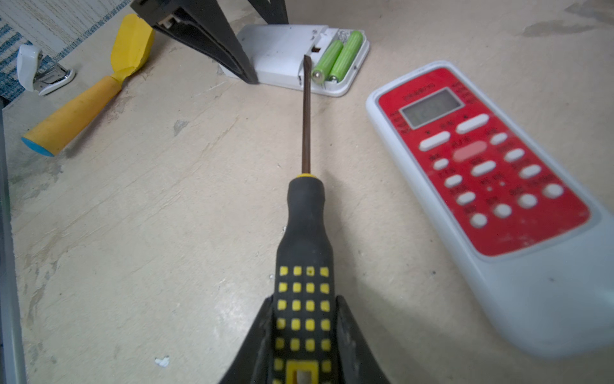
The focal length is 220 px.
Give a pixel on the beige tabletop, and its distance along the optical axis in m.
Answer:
[149, 233], 0.158 m

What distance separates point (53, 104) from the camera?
0.993ft

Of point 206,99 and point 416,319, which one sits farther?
point 206,99

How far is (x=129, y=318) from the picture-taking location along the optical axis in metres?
0.14

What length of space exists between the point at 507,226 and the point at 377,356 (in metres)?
0.07

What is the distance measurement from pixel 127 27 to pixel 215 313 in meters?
0.36

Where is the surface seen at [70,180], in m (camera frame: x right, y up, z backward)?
(-0.231, 0.008, -0.214)

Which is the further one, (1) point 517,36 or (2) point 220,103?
(2) point 220,103

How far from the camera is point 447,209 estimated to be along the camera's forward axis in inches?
3.71

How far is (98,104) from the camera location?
241 millimetres

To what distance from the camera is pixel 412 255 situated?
4.16 inches

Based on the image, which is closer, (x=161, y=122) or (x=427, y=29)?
(x=427, y=29)

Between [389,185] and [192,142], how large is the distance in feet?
0.53

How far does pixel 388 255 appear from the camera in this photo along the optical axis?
4.27 inches

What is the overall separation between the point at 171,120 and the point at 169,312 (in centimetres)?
15.9

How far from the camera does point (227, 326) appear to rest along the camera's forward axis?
0.12m

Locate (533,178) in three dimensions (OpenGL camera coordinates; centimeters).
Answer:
(9.5, 0.4, -8.9)

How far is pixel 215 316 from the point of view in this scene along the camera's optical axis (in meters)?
0.12

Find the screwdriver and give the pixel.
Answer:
(305, 213)
